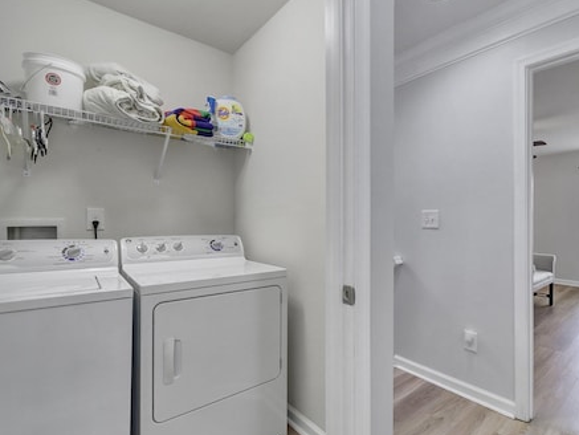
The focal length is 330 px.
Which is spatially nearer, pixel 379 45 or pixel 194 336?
pixel 379 45

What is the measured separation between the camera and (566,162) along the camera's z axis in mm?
5089

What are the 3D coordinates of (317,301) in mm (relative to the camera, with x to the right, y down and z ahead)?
(147, 412, 1593)

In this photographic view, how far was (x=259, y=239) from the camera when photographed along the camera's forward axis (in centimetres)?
202

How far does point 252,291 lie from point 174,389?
0.48 metres

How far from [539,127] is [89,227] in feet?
15.6

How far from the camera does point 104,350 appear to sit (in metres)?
1.24

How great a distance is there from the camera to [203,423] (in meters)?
1.41

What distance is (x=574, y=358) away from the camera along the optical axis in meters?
2.33

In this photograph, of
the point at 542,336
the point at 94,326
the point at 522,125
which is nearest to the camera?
the point at 94,326

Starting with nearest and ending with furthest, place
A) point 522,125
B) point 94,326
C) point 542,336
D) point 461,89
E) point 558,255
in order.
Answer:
point 94,326
point 522,125
point 461,89
point 542,336
point 558,255

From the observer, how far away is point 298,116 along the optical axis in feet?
5.57

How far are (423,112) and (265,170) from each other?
117cm

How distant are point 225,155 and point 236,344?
1277 millimetres

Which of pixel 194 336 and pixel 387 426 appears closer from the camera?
pixel 387 426

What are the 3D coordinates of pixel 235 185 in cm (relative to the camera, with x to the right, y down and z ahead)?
(-35, -22, 231)

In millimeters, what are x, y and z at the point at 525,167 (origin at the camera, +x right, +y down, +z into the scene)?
(1278, -268, 1644)

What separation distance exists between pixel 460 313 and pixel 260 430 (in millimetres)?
1334

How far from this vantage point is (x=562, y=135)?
4114mm

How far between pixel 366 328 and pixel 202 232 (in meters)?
1.47

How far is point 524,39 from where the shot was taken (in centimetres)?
168

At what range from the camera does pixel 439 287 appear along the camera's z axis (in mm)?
2072

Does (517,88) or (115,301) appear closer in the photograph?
(115,301)
